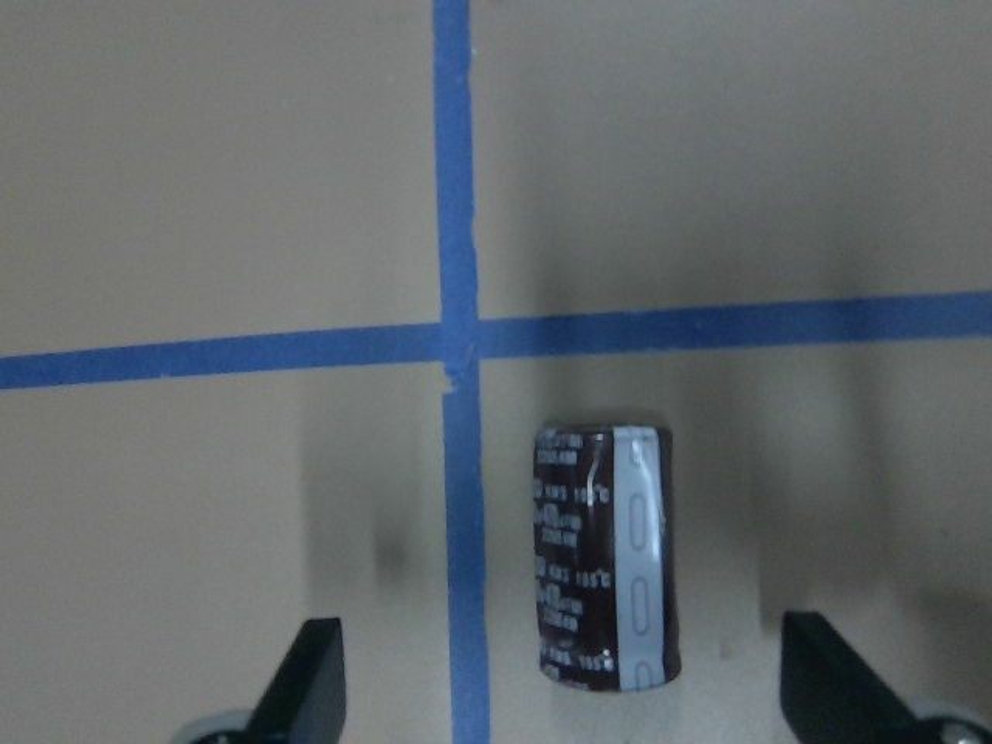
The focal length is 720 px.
The object referred to as the capacitor is roughly 5.1 cm long.
Edge to edge, the capacitor spans 2.8 cm.
